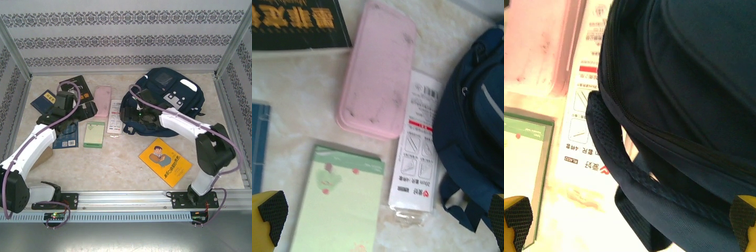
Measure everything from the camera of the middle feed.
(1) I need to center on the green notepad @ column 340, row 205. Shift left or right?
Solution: left
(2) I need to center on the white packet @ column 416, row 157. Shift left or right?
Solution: right
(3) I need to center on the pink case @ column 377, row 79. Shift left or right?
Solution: left
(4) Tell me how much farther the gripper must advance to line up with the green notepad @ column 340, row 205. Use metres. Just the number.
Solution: 0.109
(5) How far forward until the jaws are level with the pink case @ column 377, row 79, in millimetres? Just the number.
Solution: 209
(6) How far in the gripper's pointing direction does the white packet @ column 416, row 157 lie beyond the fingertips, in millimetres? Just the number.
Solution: 191
